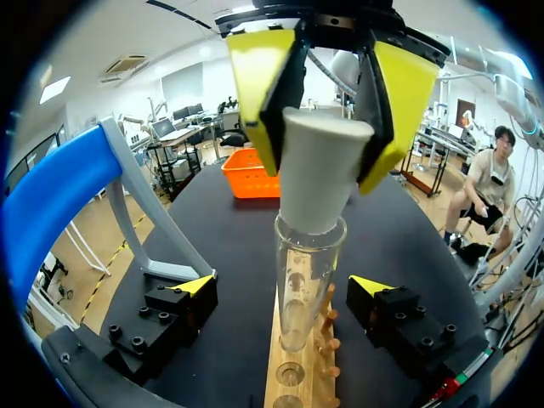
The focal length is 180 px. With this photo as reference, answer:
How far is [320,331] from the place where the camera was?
179mm

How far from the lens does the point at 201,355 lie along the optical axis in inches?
6.40

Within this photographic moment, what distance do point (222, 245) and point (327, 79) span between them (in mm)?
5432

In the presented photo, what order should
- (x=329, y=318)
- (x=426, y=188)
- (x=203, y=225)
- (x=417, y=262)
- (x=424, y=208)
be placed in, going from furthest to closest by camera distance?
(x=426, y=188) > (x=424, y=208) > (x=203, y=225) > (x=417, y=262) > (x=329, y=318)

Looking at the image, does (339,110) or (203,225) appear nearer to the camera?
(203,225)

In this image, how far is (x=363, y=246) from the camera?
30.2 cm

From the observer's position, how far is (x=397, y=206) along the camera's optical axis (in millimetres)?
392

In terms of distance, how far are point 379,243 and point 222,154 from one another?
10.313 ft

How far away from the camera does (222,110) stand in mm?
2118

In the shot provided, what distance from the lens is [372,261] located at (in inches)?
10.75

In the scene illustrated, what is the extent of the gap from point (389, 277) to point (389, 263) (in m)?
0.032

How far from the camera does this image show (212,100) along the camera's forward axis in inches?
172.43

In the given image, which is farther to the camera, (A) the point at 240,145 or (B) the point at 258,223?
(A) the point at 240,145

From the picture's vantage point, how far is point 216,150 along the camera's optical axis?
241.8 cm

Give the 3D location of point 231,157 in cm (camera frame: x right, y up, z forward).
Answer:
(-13.0, 14.6, 45.3)

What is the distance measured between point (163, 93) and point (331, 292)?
6.880 meters

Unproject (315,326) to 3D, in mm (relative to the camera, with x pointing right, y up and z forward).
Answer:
(43, -139, 185)
